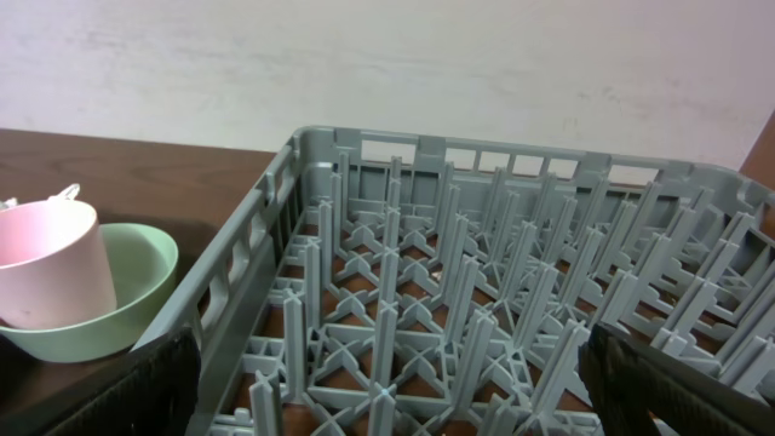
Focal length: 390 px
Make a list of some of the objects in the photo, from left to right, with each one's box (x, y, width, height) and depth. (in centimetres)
1. pink cup: [0, 199, 116, 130]; 23.5 cm
2. green bowl: [0, 224, 179, 138]; 33.2 cm
3. gray plastic dish rack: [137, 127, 638, 309]; 36.3 cm

